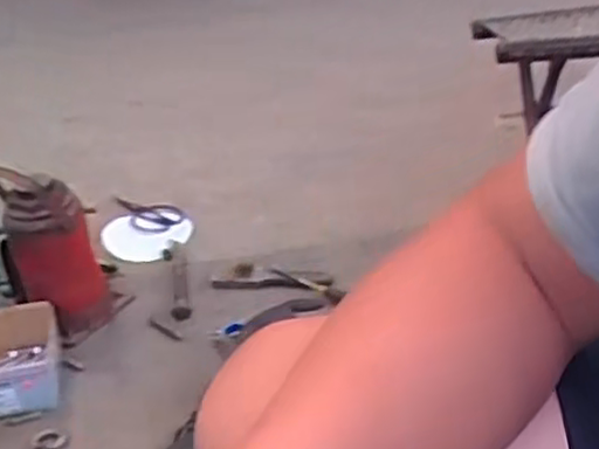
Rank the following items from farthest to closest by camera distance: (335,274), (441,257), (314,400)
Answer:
(335,274)
(441,257)
(314,400)

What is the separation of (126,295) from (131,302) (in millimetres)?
23

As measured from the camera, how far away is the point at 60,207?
119.4 centimetres

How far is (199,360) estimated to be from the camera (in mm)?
1182

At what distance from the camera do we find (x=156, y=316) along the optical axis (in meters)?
1.314

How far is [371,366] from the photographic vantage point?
1.128 feet

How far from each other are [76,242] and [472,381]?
3.245 ft

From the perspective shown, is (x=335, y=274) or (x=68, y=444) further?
(x=335, y=274)

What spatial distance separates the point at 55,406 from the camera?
1140mm

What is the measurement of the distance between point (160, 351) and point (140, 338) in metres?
0.055

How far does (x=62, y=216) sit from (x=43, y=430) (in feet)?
1.061

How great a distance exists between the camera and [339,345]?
14.22 inches

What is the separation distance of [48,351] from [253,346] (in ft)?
2.920

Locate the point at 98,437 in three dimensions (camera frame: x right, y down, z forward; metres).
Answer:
(-0.277, 0.295, 1.070)

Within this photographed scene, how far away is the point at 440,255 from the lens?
381 millimetres

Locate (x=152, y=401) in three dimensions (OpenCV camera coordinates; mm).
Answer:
(-213, 257, 1130)

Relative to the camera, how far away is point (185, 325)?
127.5cm

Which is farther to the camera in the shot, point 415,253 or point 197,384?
point 197,384

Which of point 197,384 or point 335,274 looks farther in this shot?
point 335,274

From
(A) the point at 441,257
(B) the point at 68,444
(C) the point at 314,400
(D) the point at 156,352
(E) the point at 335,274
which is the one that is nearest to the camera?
(C) the point at 314,400

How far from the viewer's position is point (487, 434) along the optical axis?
360 millimetres

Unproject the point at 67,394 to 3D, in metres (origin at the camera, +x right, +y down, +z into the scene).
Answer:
(-0.347, 0.254, 1.161)

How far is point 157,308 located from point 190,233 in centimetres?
27.3
